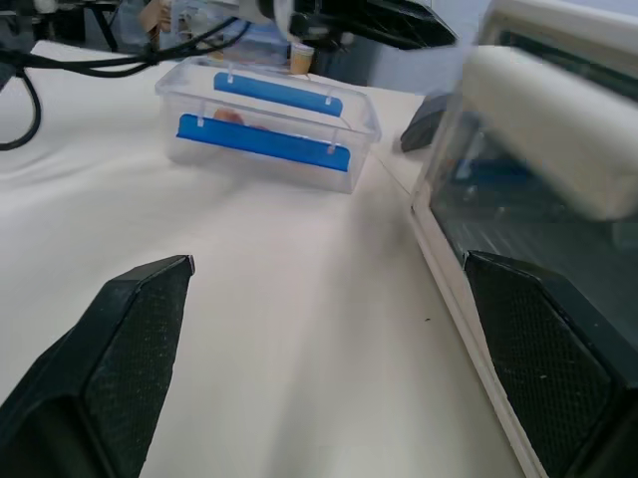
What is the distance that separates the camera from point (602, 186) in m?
0.132

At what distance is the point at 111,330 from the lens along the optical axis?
0.063m

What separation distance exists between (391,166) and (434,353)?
0.918 ft

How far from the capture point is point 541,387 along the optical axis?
0.069 metres

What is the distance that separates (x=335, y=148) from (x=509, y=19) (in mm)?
161

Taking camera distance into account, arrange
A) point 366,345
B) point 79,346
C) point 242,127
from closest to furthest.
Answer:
point 79,346 → point 366,345 → point 242,127

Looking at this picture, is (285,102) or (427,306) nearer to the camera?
(427,306)

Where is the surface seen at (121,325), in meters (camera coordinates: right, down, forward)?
(-0.032, 0.014, 0.064)

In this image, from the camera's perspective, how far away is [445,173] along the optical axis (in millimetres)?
314

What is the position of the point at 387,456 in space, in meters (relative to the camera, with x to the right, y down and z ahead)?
(0.036, 0.106, 0.189)

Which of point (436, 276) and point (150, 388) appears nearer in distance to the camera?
point (150, 388)

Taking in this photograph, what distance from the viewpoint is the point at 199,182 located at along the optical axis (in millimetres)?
365

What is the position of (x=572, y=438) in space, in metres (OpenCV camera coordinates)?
(0.042, 0.032, 0.062)

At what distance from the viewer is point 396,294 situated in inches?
11.37

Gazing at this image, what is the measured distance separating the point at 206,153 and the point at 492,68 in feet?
0.964

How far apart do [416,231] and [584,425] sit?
263 millimetres

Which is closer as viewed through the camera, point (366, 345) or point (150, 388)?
point (150, 388)

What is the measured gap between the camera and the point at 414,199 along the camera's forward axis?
33.3 cm

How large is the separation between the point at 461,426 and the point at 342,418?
66mm

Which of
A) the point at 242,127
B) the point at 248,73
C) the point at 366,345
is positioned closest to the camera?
the point at 366,345

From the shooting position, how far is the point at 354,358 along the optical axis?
233mm

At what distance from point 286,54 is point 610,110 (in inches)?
45.34

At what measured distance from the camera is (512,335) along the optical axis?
3.10 inches
